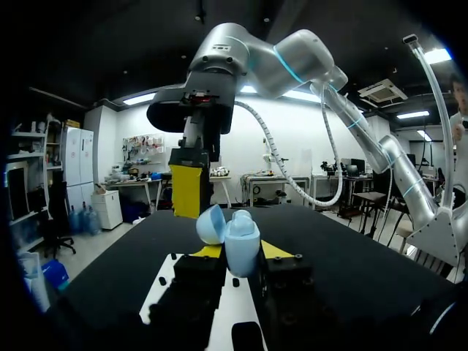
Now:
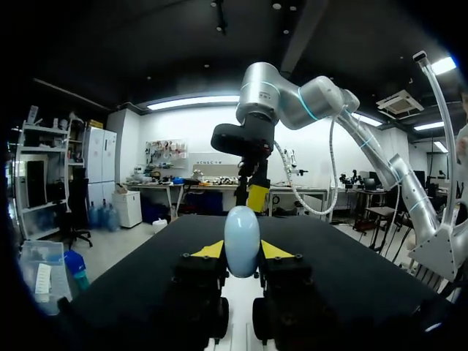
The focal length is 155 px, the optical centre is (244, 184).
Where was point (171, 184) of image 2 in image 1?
[149, 180]
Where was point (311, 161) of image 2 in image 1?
[291, 149]
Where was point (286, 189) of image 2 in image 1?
[266, 179]
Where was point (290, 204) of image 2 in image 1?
[271, 193]
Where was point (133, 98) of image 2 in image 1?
[109, 94]
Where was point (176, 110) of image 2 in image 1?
hidden
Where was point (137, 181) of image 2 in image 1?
[116, 180]
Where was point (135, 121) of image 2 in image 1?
[112, 117]
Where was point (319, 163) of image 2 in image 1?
[299, 151]
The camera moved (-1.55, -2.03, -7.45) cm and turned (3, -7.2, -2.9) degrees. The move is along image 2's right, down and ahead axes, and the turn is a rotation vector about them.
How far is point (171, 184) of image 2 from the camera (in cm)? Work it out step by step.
Same point in image 1: (149, 180)
Lens distortion: too large to triangulate
Depth ≈ 257.6 cm
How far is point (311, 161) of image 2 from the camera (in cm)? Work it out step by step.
Same point in image 1: (291, 149)
Lens distortion: small
Without the rotation = (291, 149) rotated by (-3, 7.2, 2.9) degrees = (314, 159)
Disparity in x = 314 − 311 = 3 px, too small to triangulate
Depth ≈ 307.2 cm
